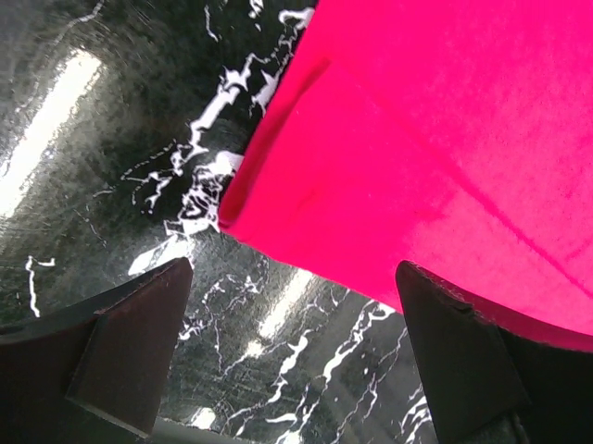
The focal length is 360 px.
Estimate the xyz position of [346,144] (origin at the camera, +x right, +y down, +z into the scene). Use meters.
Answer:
(0.026, -0.043, 0.193)

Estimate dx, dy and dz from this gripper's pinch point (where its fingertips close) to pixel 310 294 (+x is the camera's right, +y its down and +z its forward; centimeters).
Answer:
(1.0, 2.4, 7.4)

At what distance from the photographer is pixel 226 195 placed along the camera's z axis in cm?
18.1

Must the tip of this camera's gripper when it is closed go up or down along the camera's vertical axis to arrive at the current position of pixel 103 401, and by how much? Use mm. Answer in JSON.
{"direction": "down", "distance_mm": 22}

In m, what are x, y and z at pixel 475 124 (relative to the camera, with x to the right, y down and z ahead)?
(0.111, -0.063, 0.223)

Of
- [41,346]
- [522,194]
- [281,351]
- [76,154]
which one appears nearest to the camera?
[41,346]

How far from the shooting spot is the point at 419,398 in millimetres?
296

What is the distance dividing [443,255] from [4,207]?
0.807 feet

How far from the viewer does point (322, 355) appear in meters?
0.24

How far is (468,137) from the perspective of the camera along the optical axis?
0.22m

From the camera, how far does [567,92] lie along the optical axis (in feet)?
0.80

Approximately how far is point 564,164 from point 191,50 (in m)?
0.27

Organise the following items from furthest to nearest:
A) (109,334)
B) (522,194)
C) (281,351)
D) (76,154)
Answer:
(522,194) > (281,351) > (76,154) > (109,334)

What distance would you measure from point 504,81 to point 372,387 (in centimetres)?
22.9

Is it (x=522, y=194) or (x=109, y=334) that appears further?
(x=522, y=194)

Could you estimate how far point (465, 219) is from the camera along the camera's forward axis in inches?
9.57

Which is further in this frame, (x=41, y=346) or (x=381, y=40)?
(x=381, y=40)

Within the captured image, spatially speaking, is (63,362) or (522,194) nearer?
(63,362)

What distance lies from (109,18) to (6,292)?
12.9 cm

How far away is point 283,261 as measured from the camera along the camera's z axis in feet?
0.66

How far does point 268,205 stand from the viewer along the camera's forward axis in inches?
7.39

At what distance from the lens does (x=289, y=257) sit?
200 millimetres

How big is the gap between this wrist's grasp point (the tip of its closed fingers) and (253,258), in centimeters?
5.7

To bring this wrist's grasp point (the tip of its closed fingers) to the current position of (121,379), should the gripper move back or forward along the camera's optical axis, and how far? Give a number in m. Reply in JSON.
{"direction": "back", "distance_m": 0.056}

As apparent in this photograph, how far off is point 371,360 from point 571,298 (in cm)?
20.6

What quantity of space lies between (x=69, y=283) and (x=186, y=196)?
0.227ft

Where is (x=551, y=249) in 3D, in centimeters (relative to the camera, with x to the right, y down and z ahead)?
(20.6, 1.9, 29.0)
